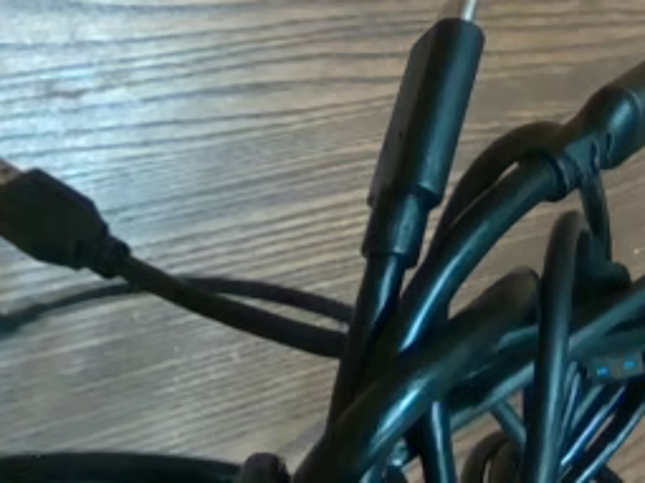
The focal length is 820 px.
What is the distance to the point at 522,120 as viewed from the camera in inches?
13.78

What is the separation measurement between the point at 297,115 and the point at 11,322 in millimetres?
123

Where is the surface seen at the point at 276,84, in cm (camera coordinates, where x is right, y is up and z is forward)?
(-1.7, 5.8, 30.4)

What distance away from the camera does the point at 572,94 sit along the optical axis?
0.363 metres

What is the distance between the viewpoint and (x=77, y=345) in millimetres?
272

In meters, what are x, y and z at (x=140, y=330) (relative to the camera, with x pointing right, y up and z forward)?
(-0.061, -0.030, 0.280)

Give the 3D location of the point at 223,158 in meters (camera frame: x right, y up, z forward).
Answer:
(-0.035, 0.030, 0.294)

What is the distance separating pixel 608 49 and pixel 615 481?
0.194m

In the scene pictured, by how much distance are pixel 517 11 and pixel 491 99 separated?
43mm

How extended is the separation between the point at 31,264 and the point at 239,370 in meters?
0.080

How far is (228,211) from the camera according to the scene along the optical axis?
11.60 inches

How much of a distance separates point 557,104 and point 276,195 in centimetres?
14.0

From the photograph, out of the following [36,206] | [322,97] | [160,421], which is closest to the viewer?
[36,206]

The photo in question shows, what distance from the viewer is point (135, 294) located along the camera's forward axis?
280mm

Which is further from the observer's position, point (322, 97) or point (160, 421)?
point (322, 97)

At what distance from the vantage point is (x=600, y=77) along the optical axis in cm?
37.0

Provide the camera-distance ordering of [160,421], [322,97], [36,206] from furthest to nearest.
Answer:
1. [322,97]
2. [160,421]
3. [36,206]

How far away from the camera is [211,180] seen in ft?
0.959

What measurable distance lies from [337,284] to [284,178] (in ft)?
0.147

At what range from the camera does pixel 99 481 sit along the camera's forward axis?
274mm

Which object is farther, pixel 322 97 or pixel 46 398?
pixel 322 97

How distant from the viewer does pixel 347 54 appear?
0.316 metres
